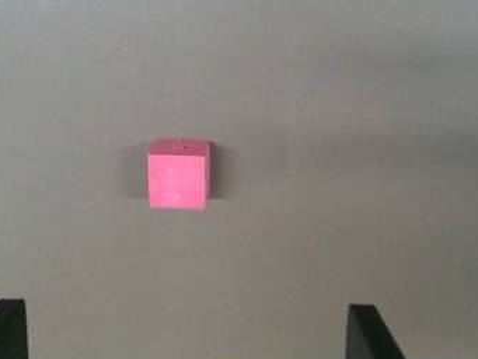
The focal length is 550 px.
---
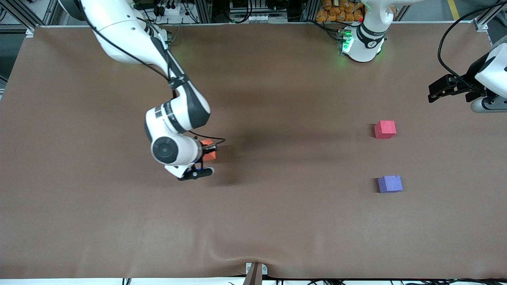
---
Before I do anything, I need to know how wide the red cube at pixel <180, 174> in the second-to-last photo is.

about 7 centimetres

